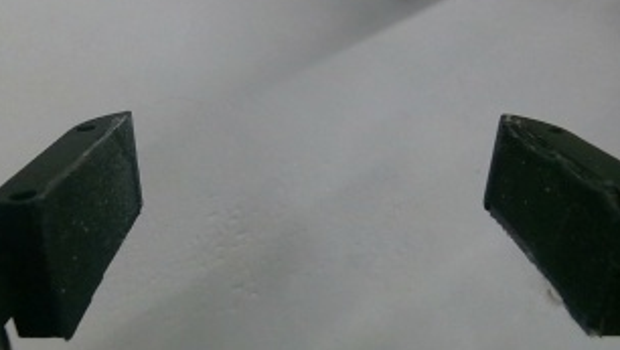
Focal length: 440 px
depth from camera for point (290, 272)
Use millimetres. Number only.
149

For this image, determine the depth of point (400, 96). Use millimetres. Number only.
182

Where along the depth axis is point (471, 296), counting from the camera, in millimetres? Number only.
148

